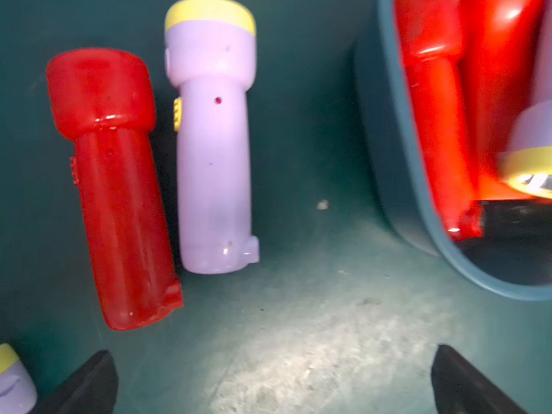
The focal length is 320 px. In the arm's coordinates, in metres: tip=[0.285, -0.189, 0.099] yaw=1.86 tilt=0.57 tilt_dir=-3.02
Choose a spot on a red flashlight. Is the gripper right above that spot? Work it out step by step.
Red flashlight: pixel (114, 186)
Where the gripper would land: (257, 270)
Offset right in the image: about -0.067 m
Offset up in the image: about 0.045 m
Image right, in the arm's axes = (cos(yaw), sin(yaw)) = (cos(1.86), sin(1.86)) = (-0.285, 0.958)
Image up, in the arm's axes = (-sin(yaw), cos(yaw)) = (-0.958, -0.285)
Move = offset right * image right + offset up * image up = -0.067 * (-0.285, 0.958) + 0.045 * (-0.958, -0.285) = (-0.024, -0.077) m
Target = tip + move = (0.285, -0.189) + (-0.024, -0.077) = (0.261, -0.266) m
Length of the move = sqrt((-0.024)^2 + (-0.077)^2) = 0.081 m
Lined up (within 0.02 m)? 0.081 >= 0.02, so no
